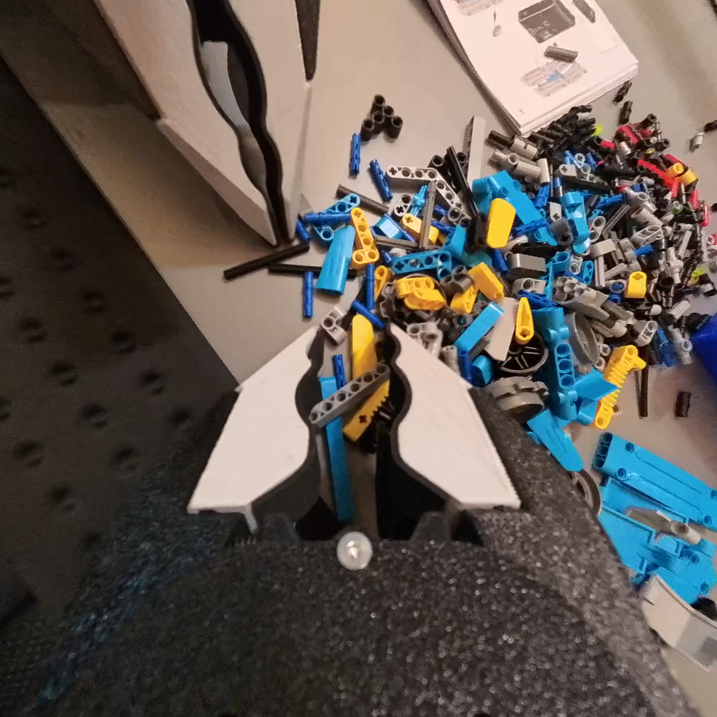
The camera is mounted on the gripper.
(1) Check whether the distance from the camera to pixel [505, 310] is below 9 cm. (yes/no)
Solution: no
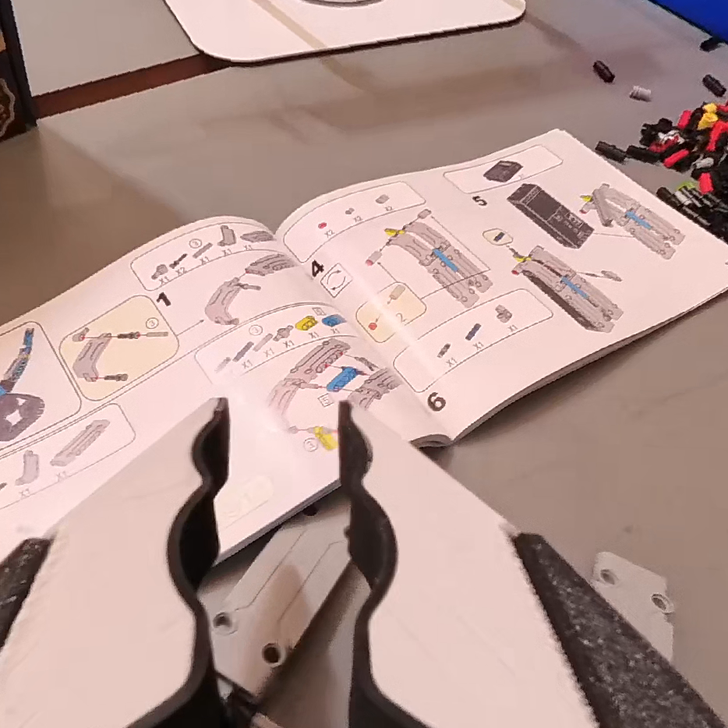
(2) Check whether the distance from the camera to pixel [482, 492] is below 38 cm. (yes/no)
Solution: yes
